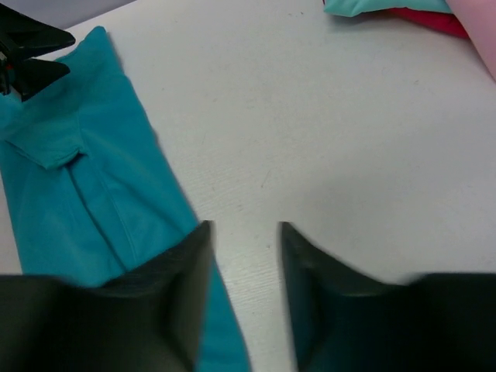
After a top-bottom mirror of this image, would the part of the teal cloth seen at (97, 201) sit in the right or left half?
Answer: Left
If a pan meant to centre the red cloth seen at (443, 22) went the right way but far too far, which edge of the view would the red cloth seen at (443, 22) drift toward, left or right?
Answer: Left
